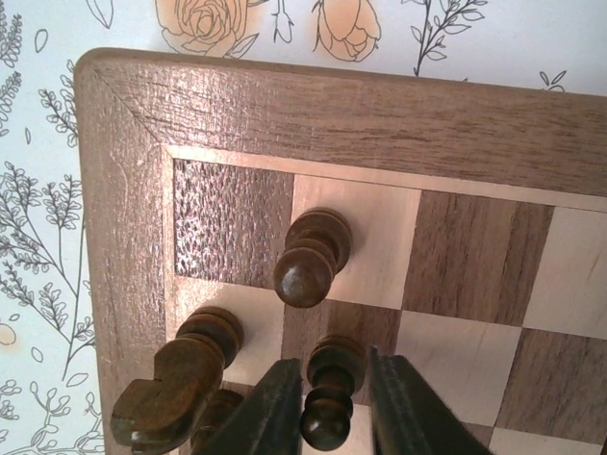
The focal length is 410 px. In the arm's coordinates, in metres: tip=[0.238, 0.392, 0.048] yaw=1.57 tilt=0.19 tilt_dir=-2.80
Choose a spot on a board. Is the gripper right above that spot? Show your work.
Board: pixel (465, 115)
Going straight down, the gripper lands at: (343, 381)
Offset right in the picture ≈ 0.026 m
Offset up in the picture ≈ 0.059 m
Picture right, in the arm's axes = (cos(yaw), sin(yaw)) = (cos(1.57), sin(1.57)) = (0.001, 1.000)
Picture up, in the arm's axes = (-sin(yaw), cos(yaw)) = (-1.000, 0.001)
Move = offset right × picture right + offset up × picture up = 0.026 × (0.001, 1.000) + 0.059 × (-1.000, 0.001) = (-0.059, 0.026) m
Target = tip + move = (0.238, 0.392) + (-0.059, 0.026) = (0.179, 0.418) m
Length of the move = √((-0.059)² + 0.026²) = 0.064 m
Lined up (within 0.02 m)? 0.064 ≥ 0.02, so no
